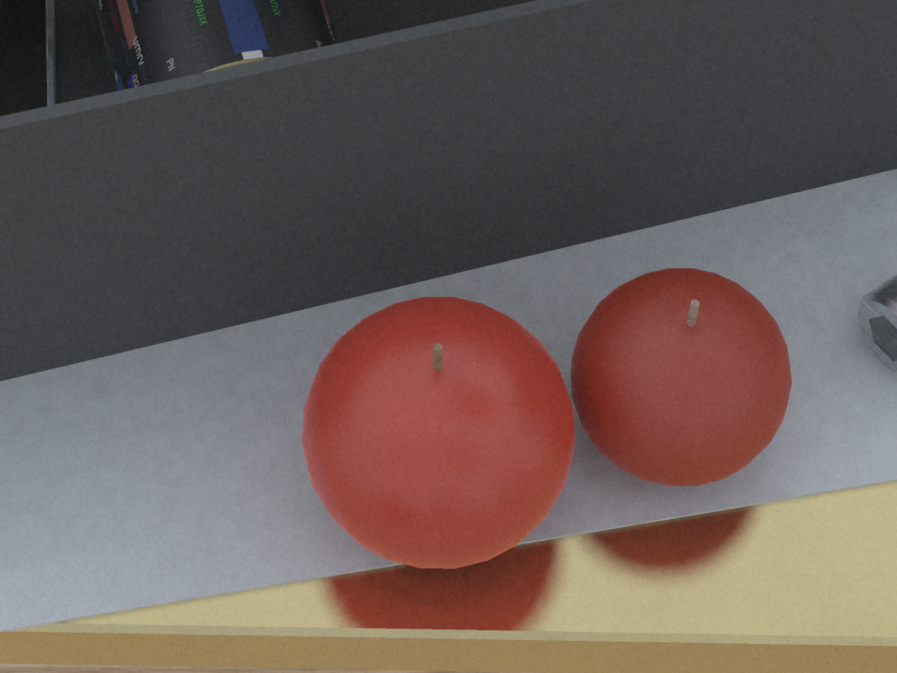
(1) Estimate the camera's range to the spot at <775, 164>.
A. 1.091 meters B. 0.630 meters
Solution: B
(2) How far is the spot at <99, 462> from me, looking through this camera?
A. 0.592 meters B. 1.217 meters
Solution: A
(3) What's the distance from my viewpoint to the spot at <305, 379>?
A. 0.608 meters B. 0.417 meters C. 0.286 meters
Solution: A
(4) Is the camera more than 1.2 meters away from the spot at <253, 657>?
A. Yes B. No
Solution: B
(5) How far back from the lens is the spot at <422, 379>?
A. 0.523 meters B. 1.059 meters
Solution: A
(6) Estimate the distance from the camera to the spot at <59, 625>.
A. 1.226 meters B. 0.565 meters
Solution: B
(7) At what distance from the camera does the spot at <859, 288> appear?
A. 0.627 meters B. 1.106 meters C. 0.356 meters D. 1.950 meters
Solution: A
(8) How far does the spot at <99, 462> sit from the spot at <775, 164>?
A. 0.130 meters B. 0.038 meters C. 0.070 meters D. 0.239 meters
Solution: D
